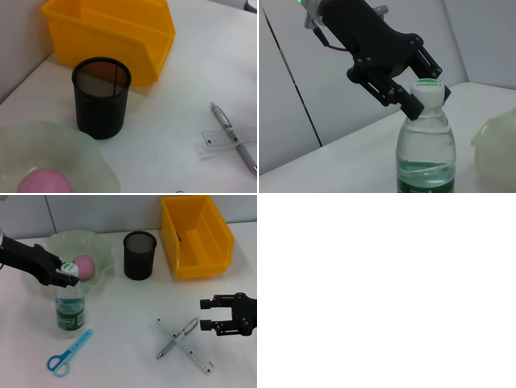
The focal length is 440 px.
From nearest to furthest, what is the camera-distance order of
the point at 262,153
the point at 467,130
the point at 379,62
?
the point at 379,62, the point at 467,130, the point at 262,153

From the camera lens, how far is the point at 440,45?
3.174 ft

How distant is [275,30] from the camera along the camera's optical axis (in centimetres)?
85.6

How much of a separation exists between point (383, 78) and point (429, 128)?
0.064 metres

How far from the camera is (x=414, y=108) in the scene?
39.6 centimetres

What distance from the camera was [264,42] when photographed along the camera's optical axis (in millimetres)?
853

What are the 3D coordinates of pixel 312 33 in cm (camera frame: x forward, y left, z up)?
(88.0, 14.9, 12.5)

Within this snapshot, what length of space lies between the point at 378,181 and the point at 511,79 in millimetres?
348

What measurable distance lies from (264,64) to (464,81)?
441 millimetres

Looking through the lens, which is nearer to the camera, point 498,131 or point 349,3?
point 349,3

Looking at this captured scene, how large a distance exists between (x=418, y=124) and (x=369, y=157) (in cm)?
37.1

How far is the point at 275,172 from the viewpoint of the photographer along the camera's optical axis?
855 millimetres

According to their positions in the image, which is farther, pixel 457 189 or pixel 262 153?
pixel 262 153

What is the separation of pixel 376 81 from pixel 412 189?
0.112 m

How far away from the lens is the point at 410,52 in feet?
1.382

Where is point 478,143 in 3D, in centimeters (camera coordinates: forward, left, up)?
(54.2, -11.4, -5.8)

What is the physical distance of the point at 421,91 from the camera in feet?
1.328

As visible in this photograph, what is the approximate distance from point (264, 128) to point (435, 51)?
1.310 feet

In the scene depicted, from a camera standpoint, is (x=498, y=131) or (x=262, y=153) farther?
(x=262, y=153)

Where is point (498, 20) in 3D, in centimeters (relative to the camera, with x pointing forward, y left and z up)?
(80.4, -20.1, 13.7)

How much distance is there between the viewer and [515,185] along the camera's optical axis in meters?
0.457

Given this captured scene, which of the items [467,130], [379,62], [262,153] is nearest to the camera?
[379,62]

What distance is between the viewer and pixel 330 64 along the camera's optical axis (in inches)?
35.54
